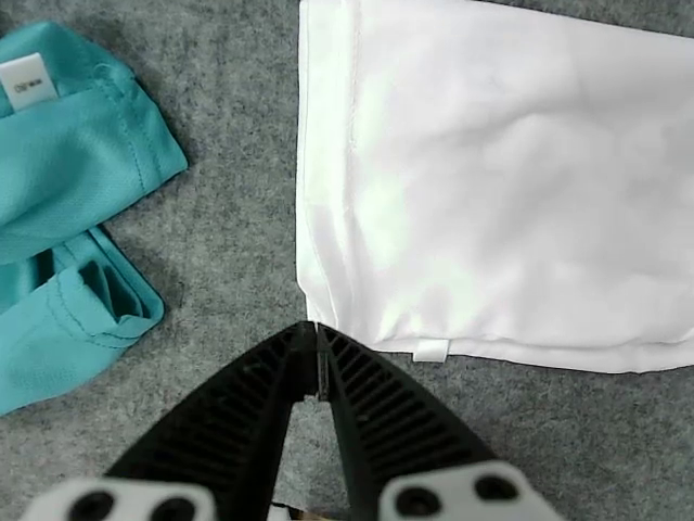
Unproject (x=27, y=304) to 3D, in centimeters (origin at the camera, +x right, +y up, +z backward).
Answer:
(-12.1, -1.9, -19.6)

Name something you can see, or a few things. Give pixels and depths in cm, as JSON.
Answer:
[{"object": "crumpled teal shirt", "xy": [76, 207], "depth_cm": 19.3}, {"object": "white shirt", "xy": [488, 185], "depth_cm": 20.4}]

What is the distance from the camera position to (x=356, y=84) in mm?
197

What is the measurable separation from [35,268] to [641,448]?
0.940ft

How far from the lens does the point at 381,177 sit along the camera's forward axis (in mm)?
205

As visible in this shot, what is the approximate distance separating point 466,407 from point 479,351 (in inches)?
1.27

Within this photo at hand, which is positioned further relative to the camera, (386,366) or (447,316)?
(447,316)

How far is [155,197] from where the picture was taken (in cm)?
20.9

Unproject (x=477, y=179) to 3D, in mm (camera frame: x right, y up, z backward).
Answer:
(59, 31, -203)

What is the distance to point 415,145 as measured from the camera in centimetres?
20.1

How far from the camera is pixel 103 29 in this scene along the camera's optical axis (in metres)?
0.192

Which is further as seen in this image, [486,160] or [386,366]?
[486,160]

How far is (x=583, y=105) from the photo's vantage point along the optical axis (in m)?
0.198

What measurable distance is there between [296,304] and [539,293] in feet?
0.341

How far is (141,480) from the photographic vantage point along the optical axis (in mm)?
78

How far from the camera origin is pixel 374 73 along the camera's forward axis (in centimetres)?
19.6

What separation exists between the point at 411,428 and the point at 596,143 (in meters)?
0.164

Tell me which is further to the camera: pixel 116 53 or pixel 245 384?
pixel 116 53
